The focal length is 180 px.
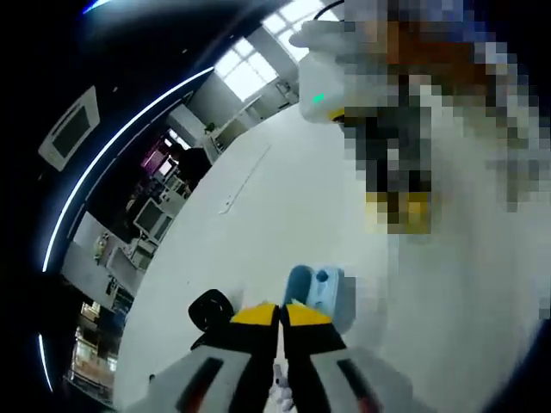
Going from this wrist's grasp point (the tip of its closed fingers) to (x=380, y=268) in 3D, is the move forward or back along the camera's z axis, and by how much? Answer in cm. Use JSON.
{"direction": "forward", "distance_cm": 4.4}

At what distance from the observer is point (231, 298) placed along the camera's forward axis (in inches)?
11.05

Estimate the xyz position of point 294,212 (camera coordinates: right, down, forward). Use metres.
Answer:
(0.025, -0.008, 0.315)

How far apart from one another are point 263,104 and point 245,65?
4.248 ft

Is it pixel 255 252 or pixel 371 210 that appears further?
pixel 255 252

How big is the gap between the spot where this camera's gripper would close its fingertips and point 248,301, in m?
0.157

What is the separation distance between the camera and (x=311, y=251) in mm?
244

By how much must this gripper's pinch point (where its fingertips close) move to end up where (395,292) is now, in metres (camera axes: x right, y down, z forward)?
(0.118, 0.024, 0.019)

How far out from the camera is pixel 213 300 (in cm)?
25.4

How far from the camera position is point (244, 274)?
297 millimetres

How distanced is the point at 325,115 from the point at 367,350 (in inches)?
8.17

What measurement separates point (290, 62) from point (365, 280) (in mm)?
4755

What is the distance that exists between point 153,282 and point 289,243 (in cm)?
67.8

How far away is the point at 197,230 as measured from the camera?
563 millimetres

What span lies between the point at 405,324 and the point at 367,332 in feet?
0.128

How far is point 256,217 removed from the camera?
38.0cm

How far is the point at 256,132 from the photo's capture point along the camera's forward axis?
0.883 meters

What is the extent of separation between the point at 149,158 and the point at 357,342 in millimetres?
3377

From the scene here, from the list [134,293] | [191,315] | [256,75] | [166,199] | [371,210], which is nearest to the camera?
[371,210]

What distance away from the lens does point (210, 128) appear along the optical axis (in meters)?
3.740

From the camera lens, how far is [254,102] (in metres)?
4.207

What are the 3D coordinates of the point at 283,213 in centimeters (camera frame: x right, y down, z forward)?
(0.8, -0.7, 33.1)

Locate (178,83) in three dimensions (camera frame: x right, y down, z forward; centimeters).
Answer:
(-254.2, -338.0, 311.7)

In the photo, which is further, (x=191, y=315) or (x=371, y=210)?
(x=191, y=315)

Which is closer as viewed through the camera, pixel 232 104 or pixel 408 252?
pixel 408 252

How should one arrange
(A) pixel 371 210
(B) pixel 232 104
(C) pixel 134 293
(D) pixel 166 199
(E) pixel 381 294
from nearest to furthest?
(E) pixel 381 294, (A) pixel 371 210, (C) pixel 134 293, (D) pixel 166 199, (B) pixel 232 104

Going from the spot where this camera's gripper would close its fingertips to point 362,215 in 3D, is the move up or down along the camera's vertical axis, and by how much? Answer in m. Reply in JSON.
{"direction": "up", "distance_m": 0.053}
